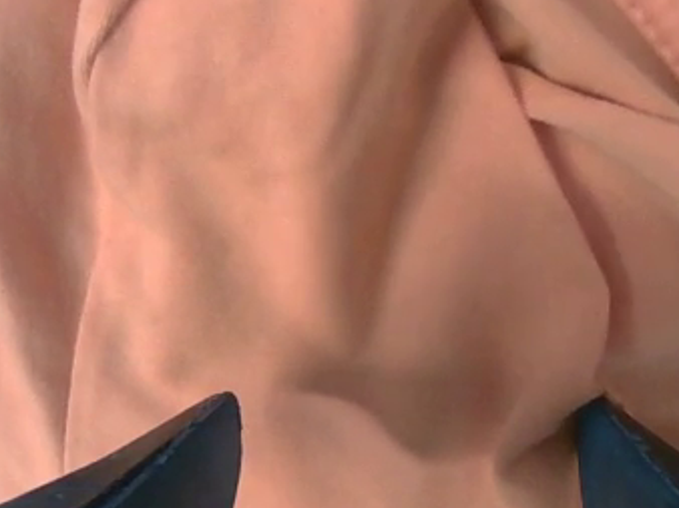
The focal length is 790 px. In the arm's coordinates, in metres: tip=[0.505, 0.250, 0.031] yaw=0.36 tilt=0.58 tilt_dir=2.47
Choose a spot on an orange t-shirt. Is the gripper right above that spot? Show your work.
Orange t-shirt: pixel (340, 237)
Where the gripper would land: (405, 411)
Error right in the picture ≈ -0.011 m
Error up in the picture ≈ 0.033 m
Picture right, in the arm's axes = (cos(yaw), sin(yaw)) = (cos(0.36), sin(0.36)) = (0.936, 0.352)
Picture up, in the arm's axes = (-sin(yaw), cos(yaw)) = (-0.352, 0.936)
Move = error right × picture right + error up × picture up = -0.011 × (0.936, 0.352) + 0.033 × (-0.352, 0.936) = (-0.022, 0.027) m
Goal = tip + move = (0.505, 0.250) + (-0.022, 0.027) = (0.483, 0.277) m
Length of the move = √((-0.022)² + 0.027²) = 0.035 m
Lined up (within 0.02 m)? 0.035 ≥ 0.02, so no
